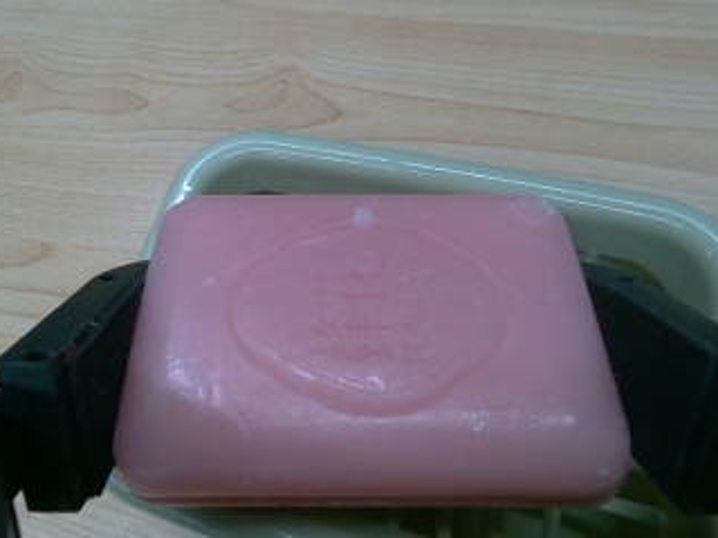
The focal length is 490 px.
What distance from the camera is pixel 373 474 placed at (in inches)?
2.68

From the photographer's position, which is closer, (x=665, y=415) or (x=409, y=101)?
(x=665, y=415)

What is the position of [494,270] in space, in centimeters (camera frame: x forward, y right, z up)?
(8.2, 2.2, 0.0)

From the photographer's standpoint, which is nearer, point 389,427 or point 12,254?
point 389,427

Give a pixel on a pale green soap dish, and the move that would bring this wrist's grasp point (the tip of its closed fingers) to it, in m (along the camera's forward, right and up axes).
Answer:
(470,184), offset (-0.009, 0.024, 0.026)

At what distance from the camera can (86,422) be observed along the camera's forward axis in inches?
2.56

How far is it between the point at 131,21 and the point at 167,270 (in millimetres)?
142

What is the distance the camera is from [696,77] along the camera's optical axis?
151 millimetres

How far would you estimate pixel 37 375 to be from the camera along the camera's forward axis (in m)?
0.06

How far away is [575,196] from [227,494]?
3.39 inches

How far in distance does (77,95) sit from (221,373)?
144 mm

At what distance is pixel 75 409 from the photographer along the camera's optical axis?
0.208ft

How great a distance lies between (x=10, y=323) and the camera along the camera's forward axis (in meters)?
0.14

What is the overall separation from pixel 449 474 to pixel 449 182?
2.41 inches

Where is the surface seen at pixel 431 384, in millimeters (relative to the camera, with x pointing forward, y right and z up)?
(72, 10, -17)

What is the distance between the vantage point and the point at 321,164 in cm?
11.1

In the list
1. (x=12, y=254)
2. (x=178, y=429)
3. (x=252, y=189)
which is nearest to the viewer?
(x=178, y=429)

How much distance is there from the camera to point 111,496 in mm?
113
